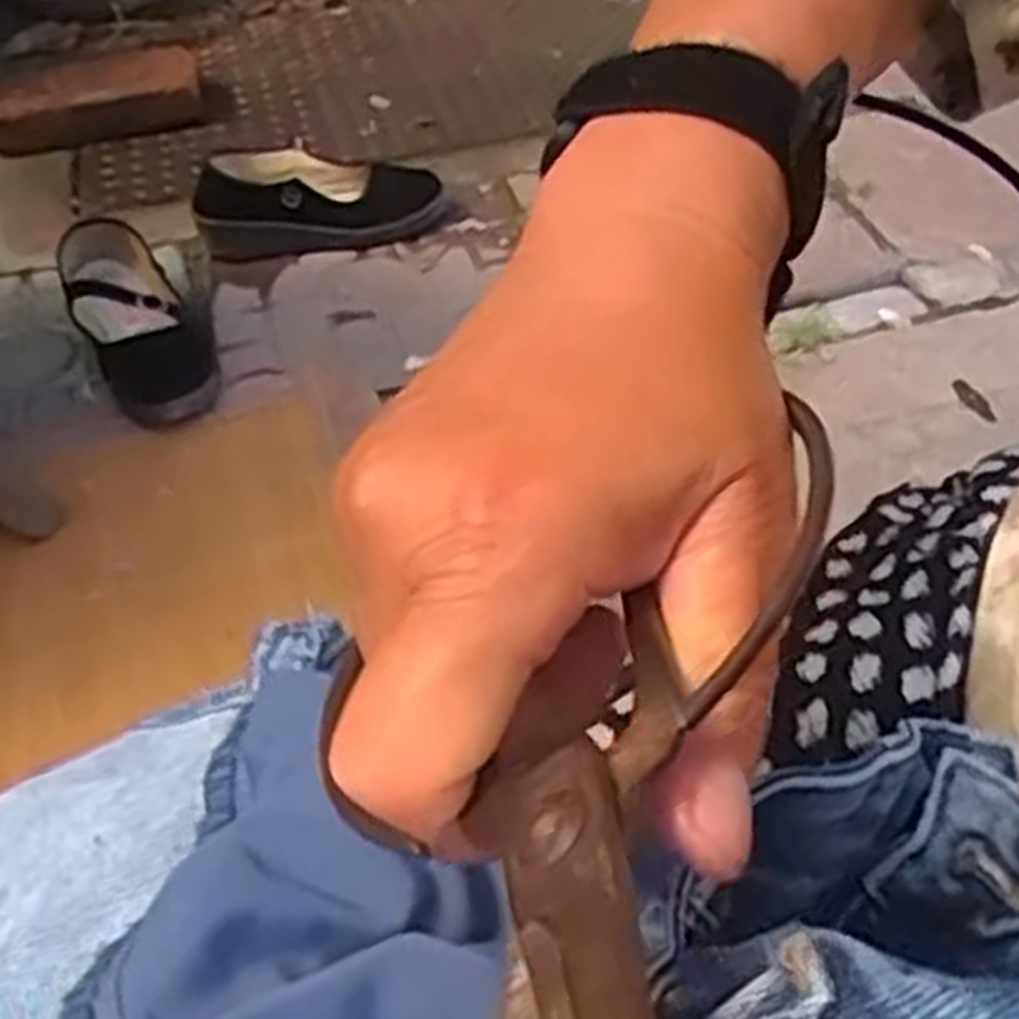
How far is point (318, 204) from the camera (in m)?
1.170
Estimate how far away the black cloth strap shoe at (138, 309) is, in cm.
105.2
